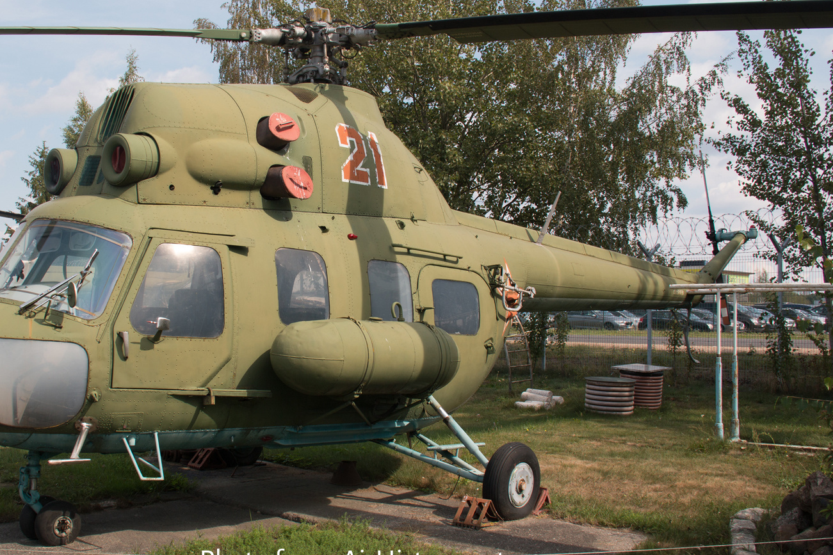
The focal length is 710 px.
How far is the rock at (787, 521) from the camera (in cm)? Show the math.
Edges: (773, 534), (810, 515)
Actual size: about 31.8 cm
Size in the image = sqrt((810 - 773)^2 + (534 - 515)^2) = 42 px
Depth = focal length * actual size / size in the image = 710 * 31.8 / 42 = 537.6 cm
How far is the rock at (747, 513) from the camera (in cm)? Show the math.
Edges: (731, 516), (768, 511)
Actual size: about 33.1 cm
Size in the image = sqrt((768 - 731)^2 + (516 - 511)^2) = 37 px
Depth = focal length * actual size / size in the image = 710 * 33.1 / 37 = 635.2 cm
